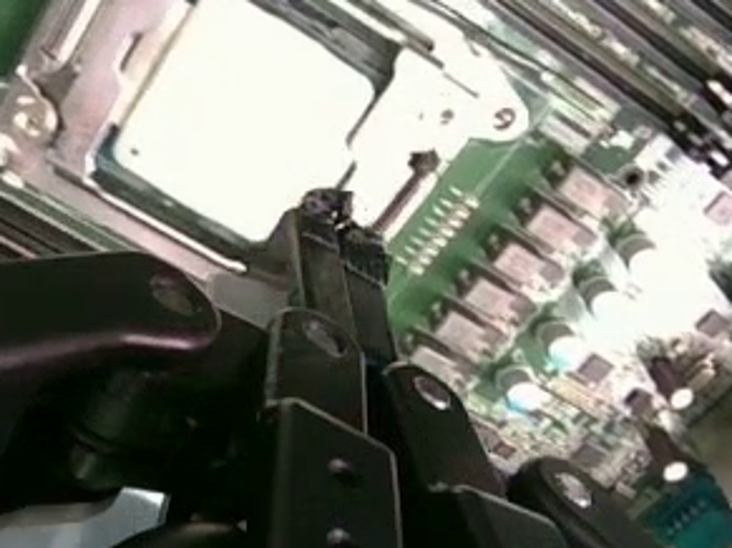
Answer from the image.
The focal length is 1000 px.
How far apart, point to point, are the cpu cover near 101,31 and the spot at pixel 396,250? 79 millimeters
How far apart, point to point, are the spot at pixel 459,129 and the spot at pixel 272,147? 38 millimeters
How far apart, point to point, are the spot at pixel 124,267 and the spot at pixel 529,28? 119 millimeters
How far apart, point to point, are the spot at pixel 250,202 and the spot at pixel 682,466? 123 millimeters
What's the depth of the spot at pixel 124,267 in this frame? 110 millimeters
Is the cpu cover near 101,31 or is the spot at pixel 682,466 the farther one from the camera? The spot at pixel 682,466
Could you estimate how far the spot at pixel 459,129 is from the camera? 207 millimeters
